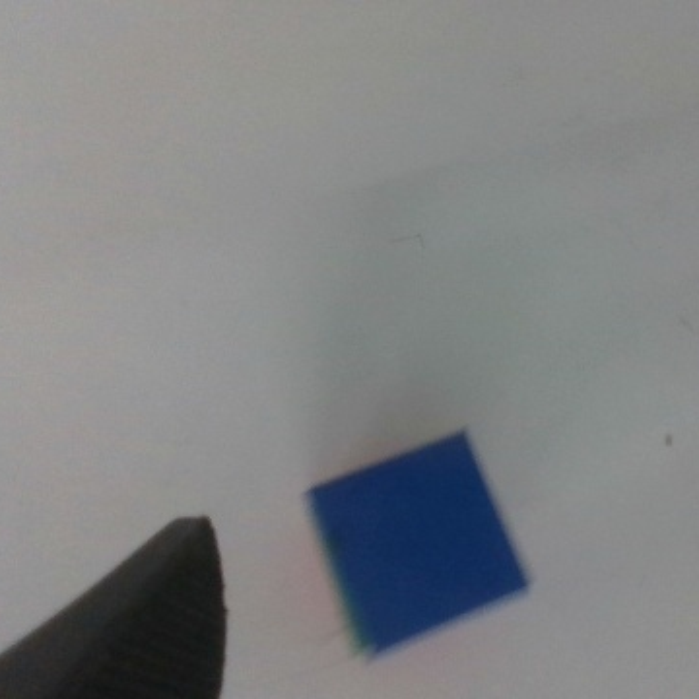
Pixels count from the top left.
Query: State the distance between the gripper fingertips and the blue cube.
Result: ~152 mm
